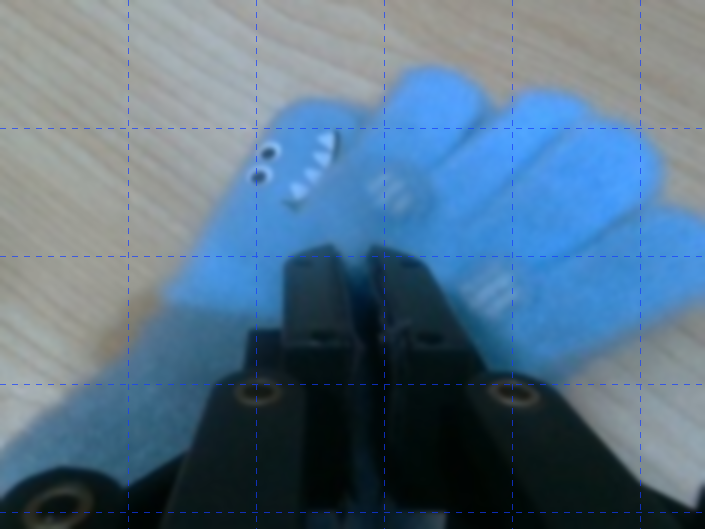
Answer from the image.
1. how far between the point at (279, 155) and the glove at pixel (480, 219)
approx. 1.6 inches
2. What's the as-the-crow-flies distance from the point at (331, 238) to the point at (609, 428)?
approx. 2.7 inches
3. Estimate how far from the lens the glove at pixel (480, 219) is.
approx. 4.3 inches
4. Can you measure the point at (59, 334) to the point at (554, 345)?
approx. 3.9 inches
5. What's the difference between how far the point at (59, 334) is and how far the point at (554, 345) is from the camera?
approx. 1.0 inches
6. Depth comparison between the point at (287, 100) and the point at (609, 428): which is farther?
the point at (287, 100)
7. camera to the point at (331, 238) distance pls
approx. 4.3 inches
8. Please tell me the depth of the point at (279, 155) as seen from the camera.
approx. 4.7 inches
